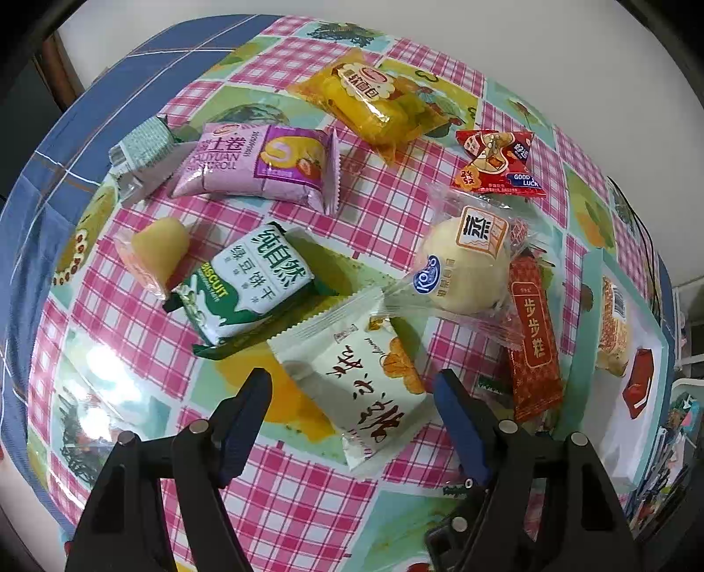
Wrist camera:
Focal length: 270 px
[request] If a pan meant to centre the red pouch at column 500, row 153 went the right way but far too far, which edge of the view would the red pouch drift toward, right or left?
[reply] left
[request] If the pale green packet at column 258, row 276 and the red pouch traded places, would the red pouch end up to the left or right of the pale green packet at column 258, row 276?
[reply] left
